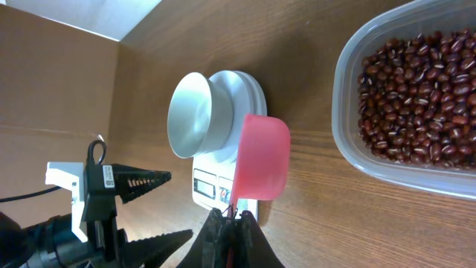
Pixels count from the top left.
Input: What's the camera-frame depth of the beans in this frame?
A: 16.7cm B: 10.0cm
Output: A
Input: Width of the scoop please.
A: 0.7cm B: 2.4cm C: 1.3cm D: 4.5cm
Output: B
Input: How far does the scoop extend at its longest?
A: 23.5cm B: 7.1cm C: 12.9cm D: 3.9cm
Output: D
